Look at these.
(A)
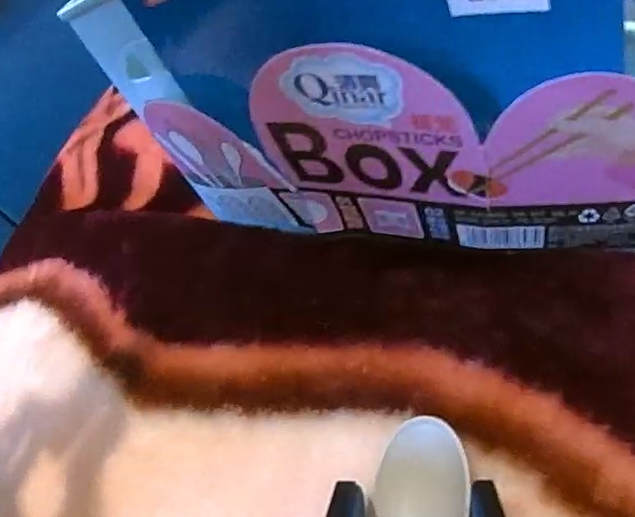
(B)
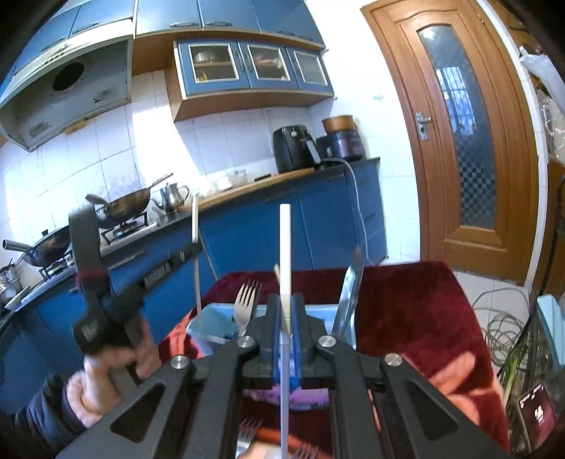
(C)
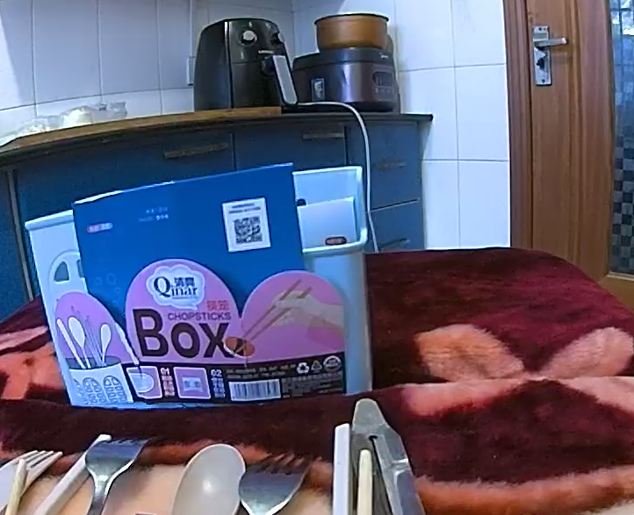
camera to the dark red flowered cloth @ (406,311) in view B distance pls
~306 millimeters
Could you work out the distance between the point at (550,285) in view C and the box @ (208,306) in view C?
~295 millimeters
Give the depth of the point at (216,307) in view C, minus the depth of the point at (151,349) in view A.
73 millimeters
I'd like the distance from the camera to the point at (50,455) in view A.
~183 millimeters
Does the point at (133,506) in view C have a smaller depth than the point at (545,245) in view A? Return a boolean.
false
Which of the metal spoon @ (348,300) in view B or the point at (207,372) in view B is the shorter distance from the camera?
the point at (207,372) in view B
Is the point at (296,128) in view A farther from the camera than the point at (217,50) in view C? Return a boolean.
false
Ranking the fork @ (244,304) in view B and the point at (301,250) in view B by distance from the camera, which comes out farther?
the point at (301,250) in view B
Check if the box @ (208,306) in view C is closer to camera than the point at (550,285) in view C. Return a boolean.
true
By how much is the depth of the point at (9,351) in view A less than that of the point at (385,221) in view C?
1323 millimeters
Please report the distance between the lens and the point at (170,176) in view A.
~273 millimeters
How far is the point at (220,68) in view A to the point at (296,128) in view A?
~28 millimeters
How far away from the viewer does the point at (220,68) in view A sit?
~130 millimeters
